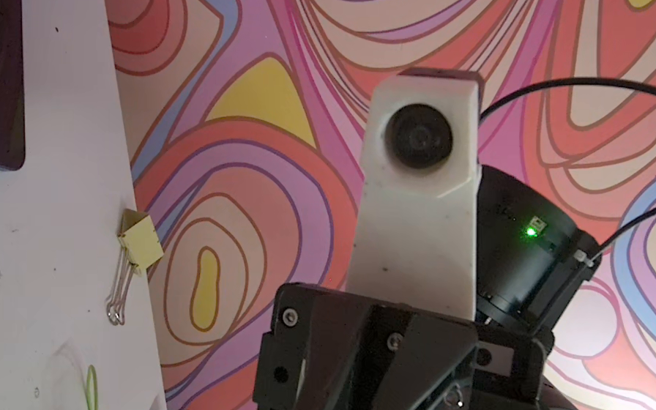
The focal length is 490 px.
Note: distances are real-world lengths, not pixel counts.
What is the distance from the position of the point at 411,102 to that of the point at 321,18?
1.187ft

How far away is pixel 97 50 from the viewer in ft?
1.344

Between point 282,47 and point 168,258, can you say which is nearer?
point 282,47

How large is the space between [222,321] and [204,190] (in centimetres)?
14.4

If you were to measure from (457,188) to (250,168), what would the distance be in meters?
0.378

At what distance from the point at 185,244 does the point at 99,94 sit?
18.8cm

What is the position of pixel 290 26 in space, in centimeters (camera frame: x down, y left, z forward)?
(-16.2, 3.8, 50.5)

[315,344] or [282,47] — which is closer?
[315,344]

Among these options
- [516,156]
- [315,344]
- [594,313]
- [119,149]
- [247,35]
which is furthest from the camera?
[594,313]

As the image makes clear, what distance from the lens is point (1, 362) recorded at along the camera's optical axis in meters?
0.244

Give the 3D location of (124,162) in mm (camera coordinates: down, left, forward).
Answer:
(-34, 184, 441)

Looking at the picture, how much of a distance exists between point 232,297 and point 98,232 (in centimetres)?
20.5

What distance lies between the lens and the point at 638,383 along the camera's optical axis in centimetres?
59.5

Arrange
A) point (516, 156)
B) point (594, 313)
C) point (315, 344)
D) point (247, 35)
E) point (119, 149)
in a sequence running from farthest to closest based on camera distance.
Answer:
point (594, 313) > point (516, 156) > point (247, 35) > point (119, 149) > point (315, 344)

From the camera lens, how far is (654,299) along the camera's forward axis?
575 millimetres

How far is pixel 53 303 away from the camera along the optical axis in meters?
0.300

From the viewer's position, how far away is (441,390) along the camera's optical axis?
0.136 m

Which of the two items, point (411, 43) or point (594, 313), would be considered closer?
point (411, 43)

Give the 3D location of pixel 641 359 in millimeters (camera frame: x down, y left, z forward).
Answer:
(176, -376, 589)

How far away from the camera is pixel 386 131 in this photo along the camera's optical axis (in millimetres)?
177

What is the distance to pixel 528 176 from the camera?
1.786ft

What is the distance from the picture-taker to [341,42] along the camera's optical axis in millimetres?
510

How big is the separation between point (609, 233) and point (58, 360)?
1.819 ft
